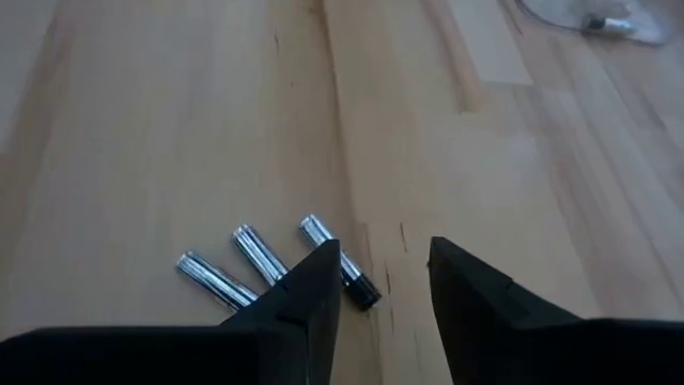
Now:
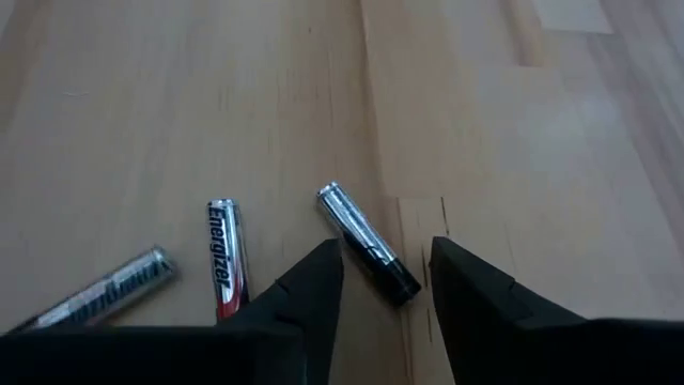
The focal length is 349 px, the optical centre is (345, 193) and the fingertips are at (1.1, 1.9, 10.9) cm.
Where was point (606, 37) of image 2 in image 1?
[528, 88]
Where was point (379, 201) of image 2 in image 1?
[351, 227]
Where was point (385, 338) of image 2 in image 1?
[358, 335]
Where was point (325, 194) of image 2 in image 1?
[305, 224]
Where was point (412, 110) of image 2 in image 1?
[375, 154]
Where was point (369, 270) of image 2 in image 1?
[345, 280]
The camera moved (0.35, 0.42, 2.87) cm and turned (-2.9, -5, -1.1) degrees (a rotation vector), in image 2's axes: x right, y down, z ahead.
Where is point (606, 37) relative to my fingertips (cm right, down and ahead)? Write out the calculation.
Same point in image 1: (528, 88)
Lens distortion: small
With the camera's turn undone = (528, 88) rotated by (2.9, 5, 1.1) degrees = (575, 66)
Disparity in x = 575 - 606 = -31 px
Pixels from centre = 575 - 345 = 230 px
Depth = (focal length * move right - pixels from centre * move ahead) / disparity = (349 * 0.35 - 230 * 2.87) / (-31) = (122.15 - 660.1) / (-31) = -537.95 / (-31) = 17.4 cm
Right of the camera: about 13.2 cm
Down from the camera: about -7.9 cm
From the fingertips = (right, down, depth) - fingertips = (13.2, -7.9, 17.4) - (1.1, 1.9, 10.9) = (12.1, -9.8, 6.5) cm
Between the fingers? no
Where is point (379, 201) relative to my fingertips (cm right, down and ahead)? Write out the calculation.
Same point in image 1: (351, 227)
Lens distortion: small
With the camera's turn undone = (351, 227) rotated by (2.9, 5, 1.1) degrees = (381, 210)
Disparity in y = 210 - 201 = 9 px, too small to triangulate
Estimated depth: about 11.6 cm
Right of the camera = (x - centre x) * depth / focal length = (379 - 345) * 11.6 / 349 = 1.1 cm
Down from the camera = (y - centre y) * depth / focal length = (201 - 193) * 11.6 / 349 = 0.3 cm
From the fingertips = (right, down, depth) - fingertips = (1.1, 0.3, 11.6) - (1.1, 1.9, 10.9) = (0.0, -1.6, 0.7) cm
Between the fingers? maybe
